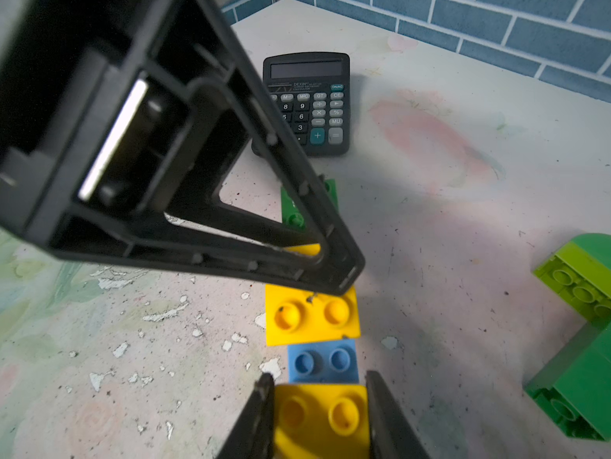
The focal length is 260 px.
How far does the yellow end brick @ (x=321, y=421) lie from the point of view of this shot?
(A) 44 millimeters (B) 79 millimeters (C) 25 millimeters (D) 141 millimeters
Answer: (B) 79 millimeters
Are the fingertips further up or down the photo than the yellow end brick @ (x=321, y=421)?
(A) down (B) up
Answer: (B) up
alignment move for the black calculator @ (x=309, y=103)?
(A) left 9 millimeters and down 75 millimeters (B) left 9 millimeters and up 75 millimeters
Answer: (B) left 9 millimeters and up 75 millimeters
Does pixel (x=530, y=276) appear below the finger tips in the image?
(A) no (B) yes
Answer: (A) no
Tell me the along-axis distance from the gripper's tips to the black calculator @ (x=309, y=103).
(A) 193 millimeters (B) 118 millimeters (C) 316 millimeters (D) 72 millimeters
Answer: (C) 316 millimeters
